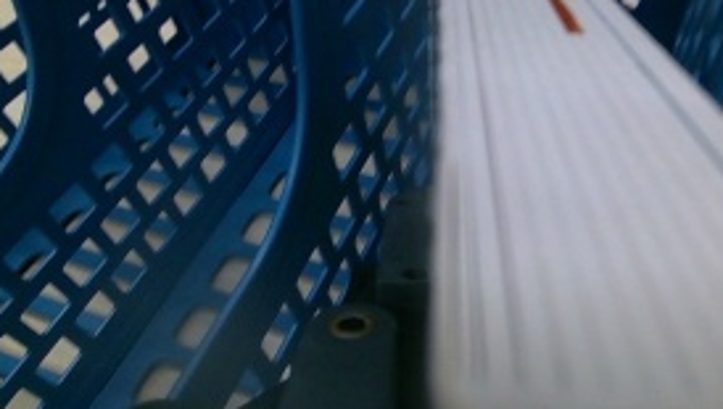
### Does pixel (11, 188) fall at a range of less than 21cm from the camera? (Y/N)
Y

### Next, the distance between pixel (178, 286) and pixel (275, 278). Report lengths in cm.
It's about 12.0cm.

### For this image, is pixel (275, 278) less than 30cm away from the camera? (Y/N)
Y

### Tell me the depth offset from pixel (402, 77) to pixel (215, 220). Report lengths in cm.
Around 7.1cm deeper.

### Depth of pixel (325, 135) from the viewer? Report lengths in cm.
Maybe 13.8cm.

